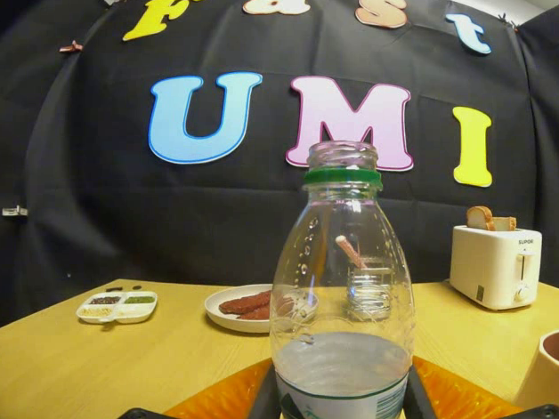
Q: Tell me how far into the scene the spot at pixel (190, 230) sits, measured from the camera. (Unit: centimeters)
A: The spot at pixel (190, 230) sits about 70.5 centimeters away.
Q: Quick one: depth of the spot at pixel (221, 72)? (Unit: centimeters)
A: 73.5 centimeters, roughly.
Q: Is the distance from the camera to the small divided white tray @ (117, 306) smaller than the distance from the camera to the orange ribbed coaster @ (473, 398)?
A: No.
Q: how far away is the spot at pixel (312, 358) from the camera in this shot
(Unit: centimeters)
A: The depth is 9.2 centimeters.
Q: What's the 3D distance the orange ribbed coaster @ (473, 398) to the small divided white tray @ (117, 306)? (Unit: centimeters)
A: Roughly 54.5 centimeters in a straight line.
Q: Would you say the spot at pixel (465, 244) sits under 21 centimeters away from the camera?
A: No.
